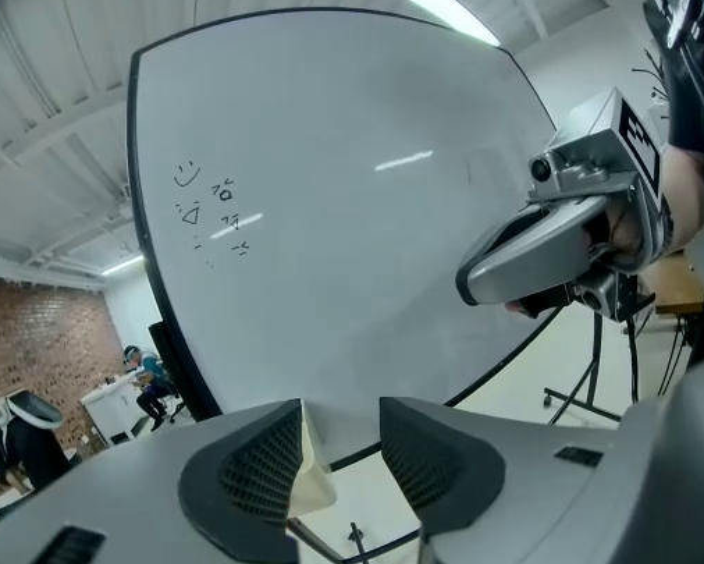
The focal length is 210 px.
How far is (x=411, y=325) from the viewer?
12.19 inches

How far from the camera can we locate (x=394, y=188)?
0.998ft

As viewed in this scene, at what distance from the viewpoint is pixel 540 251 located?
82 millimetres

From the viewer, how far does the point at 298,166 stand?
0.267 metres

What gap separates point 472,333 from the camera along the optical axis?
34.4 cm

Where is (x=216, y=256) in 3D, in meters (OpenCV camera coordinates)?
(-0.173, -0.034, 0.240)

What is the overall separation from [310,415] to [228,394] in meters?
0.121

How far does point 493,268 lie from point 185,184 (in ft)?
1.144

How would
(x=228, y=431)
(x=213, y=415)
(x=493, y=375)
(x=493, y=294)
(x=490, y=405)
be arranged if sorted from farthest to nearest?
(x=493, y=375), (x=490, y=405), (x=213, y=415), (x=493, y=294), (x=228, y=431)

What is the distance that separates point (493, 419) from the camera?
66mm

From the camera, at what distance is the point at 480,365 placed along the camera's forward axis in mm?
352

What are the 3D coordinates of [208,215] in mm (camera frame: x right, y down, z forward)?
(-187, -89, 236)

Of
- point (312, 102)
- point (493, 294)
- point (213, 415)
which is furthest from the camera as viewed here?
point (312, 102)

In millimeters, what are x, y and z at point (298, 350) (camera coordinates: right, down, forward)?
(-72, 91, 267)

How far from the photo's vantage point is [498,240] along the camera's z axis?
0.128m

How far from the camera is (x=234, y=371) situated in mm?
244

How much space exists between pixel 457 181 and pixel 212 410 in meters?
0.536

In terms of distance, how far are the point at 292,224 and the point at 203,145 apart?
181 millimetres

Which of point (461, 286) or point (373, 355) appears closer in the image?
point (461, 286)

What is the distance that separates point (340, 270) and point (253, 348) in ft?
0.510

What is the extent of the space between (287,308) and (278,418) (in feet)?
0.618

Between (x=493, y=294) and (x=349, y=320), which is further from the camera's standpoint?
(x=349, y=320)

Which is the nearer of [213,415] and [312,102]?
[213,415]
